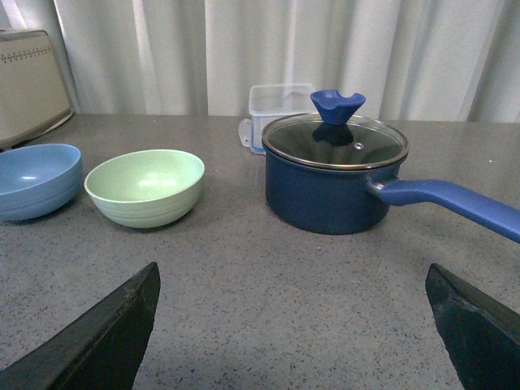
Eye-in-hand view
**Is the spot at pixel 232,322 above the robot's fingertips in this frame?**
No.

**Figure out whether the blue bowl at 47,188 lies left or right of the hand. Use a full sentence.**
Aligning the TCP with the blue bowl at 47,188 requires a shift to the left.

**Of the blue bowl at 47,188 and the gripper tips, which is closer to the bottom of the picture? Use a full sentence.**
The gripper tips are nearer the bottom of the picture than the blue bowl at 47,188.

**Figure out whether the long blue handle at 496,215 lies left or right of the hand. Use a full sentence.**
Aligning the TCP with the long blue handle at 496,215 requires a shift to the right.

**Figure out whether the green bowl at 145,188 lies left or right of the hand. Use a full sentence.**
Aligning the TCP with the green bowl at 145,188 requires a shift to the left.

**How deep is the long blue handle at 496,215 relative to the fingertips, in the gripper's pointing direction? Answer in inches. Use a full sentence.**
Measured along the approach axis, the fingertips are short of the long blue handle at 496,215 by 4.8 in.

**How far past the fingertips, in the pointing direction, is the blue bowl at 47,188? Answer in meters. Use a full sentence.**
Along the gripper's pointing direction, the blue bowl at 47,188 lies ahead of the fingertips by 0.240 m.

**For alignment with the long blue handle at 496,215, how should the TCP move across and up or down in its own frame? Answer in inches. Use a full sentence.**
The gripper should go 6.5 in to the right and 2.3 in down.

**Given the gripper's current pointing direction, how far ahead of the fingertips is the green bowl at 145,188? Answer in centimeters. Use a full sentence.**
The green bowl at 145,188 lies ahead of the gripper tips, along the gripper axis, by 30.4 cm.

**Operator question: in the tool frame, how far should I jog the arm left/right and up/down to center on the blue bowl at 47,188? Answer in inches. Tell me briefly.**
Go 9.7 in to the left and 4.0 in down.

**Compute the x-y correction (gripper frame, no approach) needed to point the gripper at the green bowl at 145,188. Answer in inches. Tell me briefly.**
Move 6.4 in to the left and 5.3 in down.

